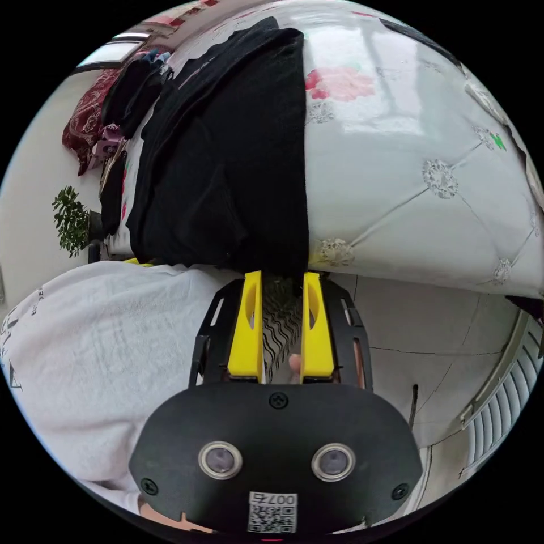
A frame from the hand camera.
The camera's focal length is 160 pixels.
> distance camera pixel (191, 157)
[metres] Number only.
0.193
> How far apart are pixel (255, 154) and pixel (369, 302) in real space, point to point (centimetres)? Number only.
101.4
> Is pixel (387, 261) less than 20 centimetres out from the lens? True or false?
true
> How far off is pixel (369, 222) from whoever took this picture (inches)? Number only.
4.6
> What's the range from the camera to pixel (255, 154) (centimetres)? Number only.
14.5
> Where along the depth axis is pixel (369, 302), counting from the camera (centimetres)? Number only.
87.6
